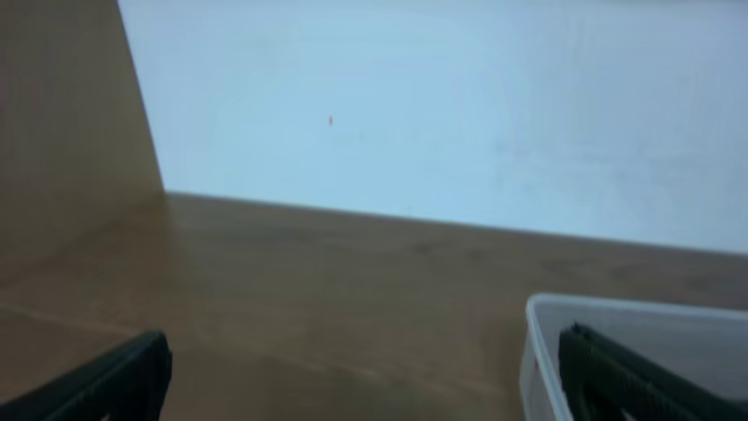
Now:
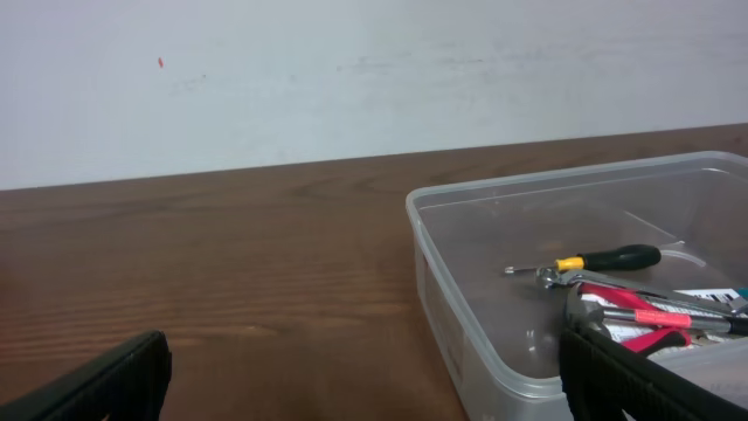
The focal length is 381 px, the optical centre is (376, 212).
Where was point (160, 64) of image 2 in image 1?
[330, 121]
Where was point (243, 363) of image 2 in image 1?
[361, 401]
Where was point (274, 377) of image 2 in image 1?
out of view
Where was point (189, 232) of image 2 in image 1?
[326, 266]
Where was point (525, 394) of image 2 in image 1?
out of view
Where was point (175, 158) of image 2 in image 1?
[321, 194]
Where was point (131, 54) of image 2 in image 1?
[311, 110]
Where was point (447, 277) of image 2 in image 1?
[557, 394]
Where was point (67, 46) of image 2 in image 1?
[268, 98]
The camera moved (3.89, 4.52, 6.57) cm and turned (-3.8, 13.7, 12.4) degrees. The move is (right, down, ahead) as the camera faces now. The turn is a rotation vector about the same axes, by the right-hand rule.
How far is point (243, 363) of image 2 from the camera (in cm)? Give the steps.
Match in image 1: (361, 401)
Lens distortion: small
Corrected for the turn = (361, 401) rotated by (3.8, -13.7, -12.4) degrees = (309, 384)
Disparity in x = 309 - 243 = 66 px
Pixels from centre = 309 - 376 = -67 px
Depth = (focal length · move right - pixels from centre · move ahead) / disparity = (381 · 3.89 - (-67) · 6.57) / 66 = (1482.09 - (-440.19)) / 66 = 1922.28 / 66 = 29.1 cm
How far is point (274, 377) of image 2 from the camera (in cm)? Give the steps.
Match in image 1: out of view, so can't triangulate
Depth ≈ 27.9 cm
